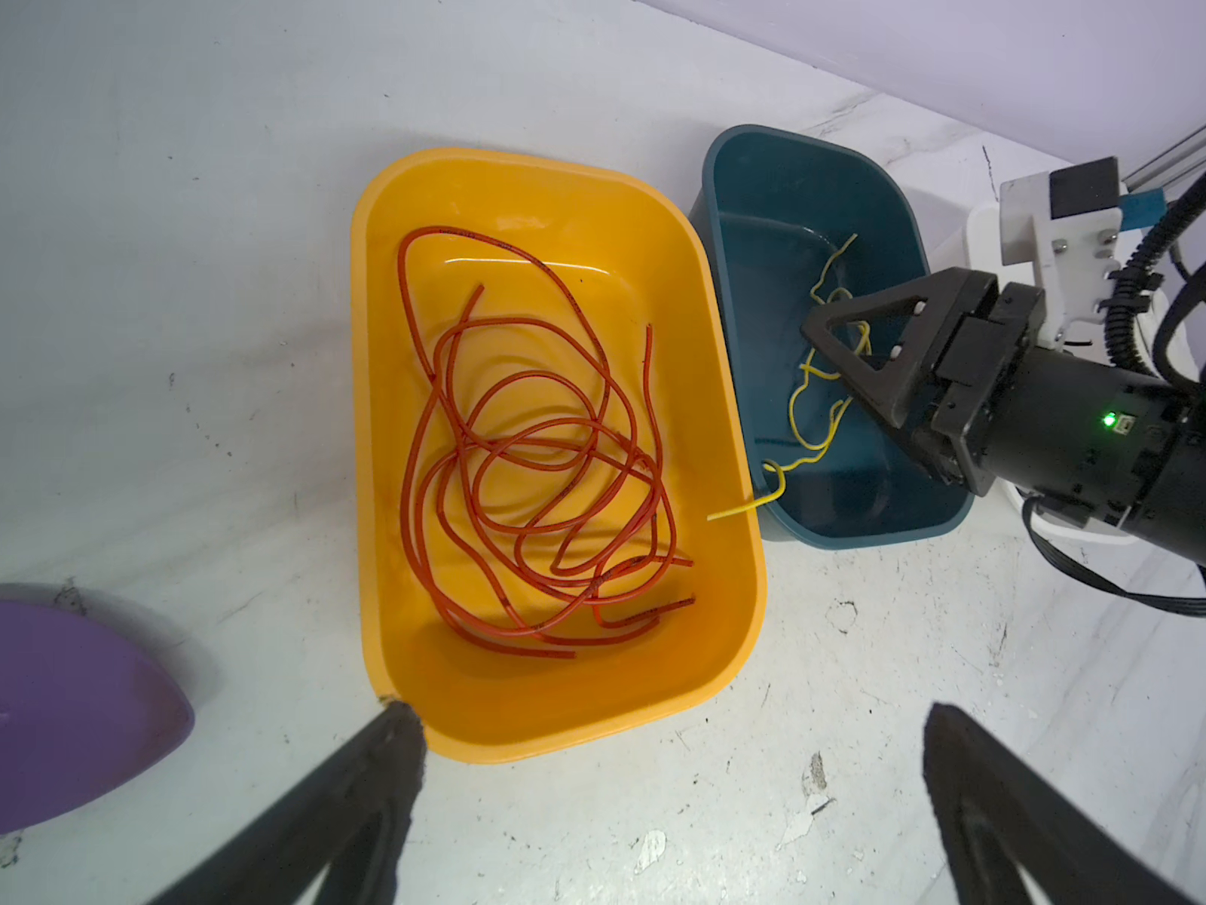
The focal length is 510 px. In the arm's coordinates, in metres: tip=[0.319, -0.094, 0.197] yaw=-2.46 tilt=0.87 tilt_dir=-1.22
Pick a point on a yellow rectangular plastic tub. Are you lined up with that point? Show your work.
Yellow rectangular plastic tub: at (504, 708)
Spot straight below the gripper: (550, 683)
Offset right in the image ~ -0.020 m
Offset up in the image ~ -0.007 m
Image right, in the arm's axes = (cos(yaw), sin(yaw)) = (cos(-2.46), sin(-2.46)) = (-0.777, -0.630)
Image up, in the arm's axes = (-sin(yaw), cos(yaw)) = (0.630, -0.777)
Move = offset right * image right + offset up * image up = -0.020 * (-0.777, -0.630) + (-0.007) * (0.630, -0.777) = (0.011, 0.018) m
New position = tip + move = (0.319, -0.094) + (0.011, 0.018) = (0.330, -0.076) m
Length of the move = sqrt(0.011**2 + 0.018**2) = 0.021 m
Lined up (within 0.02 m)? 0.021 >= 0.02, so no
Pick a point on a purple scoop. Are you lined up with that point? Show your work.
Purple scoop: at (82, 711)
Spot straight below the gripper: (550, 683)
Offset right in the image ~ -0.162 m
Offset up in the image ~ -0.005 m
Image right, in the arm's axes = (cos(yaw), sin(yaw)) = (cos(-2.46), sin(-2.46)) = (-0.777, -0.630)
Image up, in the arm's axes = (-sin(yaw), cos(yaw)) = (0.630, -0.777)
Move = offset right * image right + offset up * image up = -0.162 * (-0.777, -0.630) + (-0.005) * (0.630, -0.777) = (0.123, 0.106) m
New position = tip + move = (0.319, -0.094) + (0.123, 0.106) = (0.442, 0.012) m
Length of the move = sqrt(0.123**2 + 0.106**2) = 0.162 m
Lined up (within 0.02 m)? 0.162 >= 0.02, so no
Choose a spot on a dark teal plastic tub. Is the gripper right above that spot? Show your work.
Dark teal plastic tub: at (791, 193)
Spot straight below the gripper: (550, 683)
Offset right in the image ~ 0.151 m
Offset up in the image ~ 0.309 m
Image right, in the arm's axes = (cos(yaw), sin(yaw)) = (cos(-2.46), sin(-2.46)) = (-0.777, -0.630)
Image up, in the arm's axes = (-sin(yaw), cos(yaw)) = (0.630, -0.777)
Move = offset right * image right + offset up * image up = 0.151 * (-0.777, -0.630) + 0.309 * (0.630, -0.777) = (0.077, -0.335) m
New position = tip + move = (0.319, -0.094) + (0.077, -0.335) = (0.396, -0.429) m
Length of the move = sqrt(0.077**2 + (-0.335)**2) = 0.344 m
Lined up (within 0.02 m)? 0.344 >= 0.02, so no
